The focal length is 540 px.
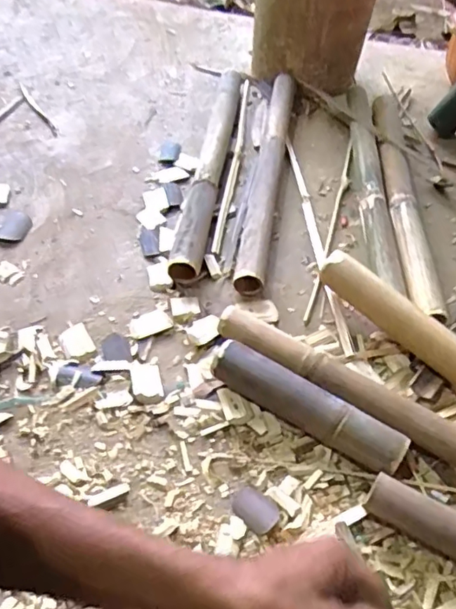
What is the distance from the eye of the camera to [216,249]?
3.028ft

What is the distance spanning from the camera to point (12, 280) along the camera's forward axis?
85.0 centimetres

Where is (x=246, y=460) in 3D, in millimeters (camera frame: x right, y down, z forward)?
(23, 197, 683)

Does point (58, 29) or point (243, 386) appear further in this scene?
point (58, 29)

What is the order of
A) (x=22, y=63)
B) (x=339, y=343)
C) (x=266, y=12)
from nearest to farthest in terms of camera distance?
(x=339, y=343) < (x=266, y=12) < (x=22, y=63)

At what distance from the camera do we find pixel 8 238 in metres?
0.910

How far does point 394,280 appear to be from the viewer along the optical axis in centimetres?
85.5

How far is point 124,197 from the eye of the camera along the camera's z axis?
1000 mm

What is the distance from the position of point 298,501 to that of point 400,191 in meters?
0.593

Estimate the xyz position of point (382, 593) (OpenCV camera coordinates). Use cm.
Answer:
(10.7, 20.1, 37.4)

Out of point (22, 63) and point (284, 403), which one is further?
point (22, 63)

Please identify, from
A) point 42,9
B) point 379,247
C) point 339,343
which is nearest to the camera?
point 339,343

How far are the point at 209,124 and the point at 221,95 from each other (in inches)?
4.44

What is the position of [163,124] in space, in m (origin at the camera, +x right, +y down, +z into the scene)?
(-0.137, -0.382, 1.163)

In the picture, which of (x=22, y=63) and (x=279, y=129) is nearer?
(x=279, y=129)

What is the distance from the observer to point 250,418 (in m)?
0.707

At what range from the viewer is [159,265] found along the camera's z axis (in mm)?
875

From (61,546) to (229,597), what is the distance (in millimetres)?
110

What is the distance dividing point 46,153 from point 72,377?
1.719ft

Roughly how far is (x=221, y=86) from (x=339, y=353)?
2.411ft

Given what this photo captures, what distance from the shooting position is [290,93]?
1.205 m

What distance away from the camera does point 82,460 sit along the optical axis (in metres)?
0.671

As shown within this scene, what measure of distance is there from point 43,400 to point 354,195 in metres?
0.655
